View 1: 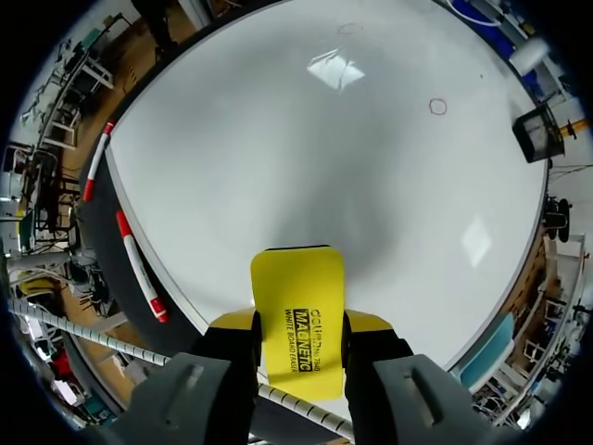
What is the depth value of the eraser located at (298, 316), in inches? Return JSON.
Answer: {"value_in": 3.5}
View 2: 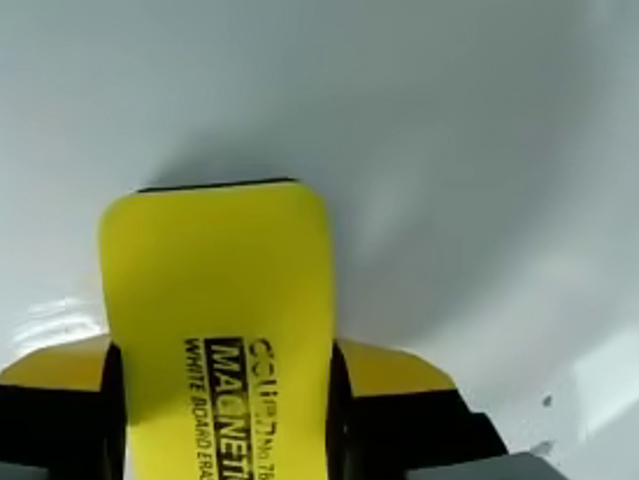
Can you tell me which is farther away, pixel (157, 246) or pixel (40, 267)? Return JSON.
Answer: {"value": "pixel (40, 267)"}
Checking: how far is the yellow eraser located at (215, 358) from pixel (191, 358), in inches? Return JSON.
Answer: {"value_in": 0.2}
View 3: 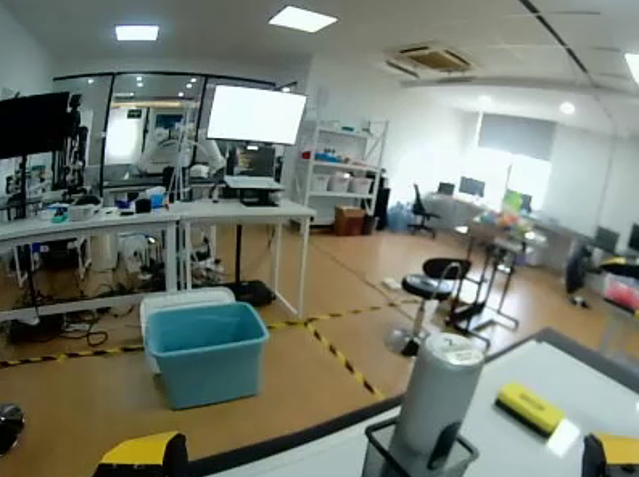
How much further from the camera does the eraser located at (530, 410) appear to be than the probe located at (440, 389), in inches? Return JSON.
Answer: {"value_in": 6.5}
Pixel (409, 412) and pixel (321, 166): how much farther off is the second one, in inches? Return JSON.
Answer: {"value_in": 182.3}
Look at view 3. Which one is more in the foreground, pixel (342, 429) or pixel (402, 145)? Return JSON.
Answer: {"value": "pixel (342, 429)"}
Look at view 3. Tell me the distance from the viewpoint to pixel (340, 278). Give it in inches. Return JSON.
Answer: {"value_in": 120.7}
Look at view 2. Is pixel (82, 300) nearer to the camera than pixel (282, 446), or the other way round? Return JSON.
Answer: {"value": "pixel (282, 446)"}
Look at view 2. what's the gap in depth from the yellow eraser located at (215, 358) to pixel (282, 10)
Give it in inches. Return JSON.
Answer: {"value_in": 0.9}
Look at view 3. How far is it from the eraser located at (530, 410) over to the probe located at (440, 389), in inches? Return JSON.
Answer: {"value_in": 11.9}
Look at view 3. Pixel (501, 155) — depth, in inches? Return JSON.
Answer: {"value_in": 186.1}
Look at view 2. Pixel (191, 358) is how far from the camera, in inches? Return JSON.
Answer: {"value_in": 3.7}
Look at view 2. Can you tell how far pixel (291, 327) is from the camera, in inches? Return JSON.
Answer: {"value_in": 3.8}
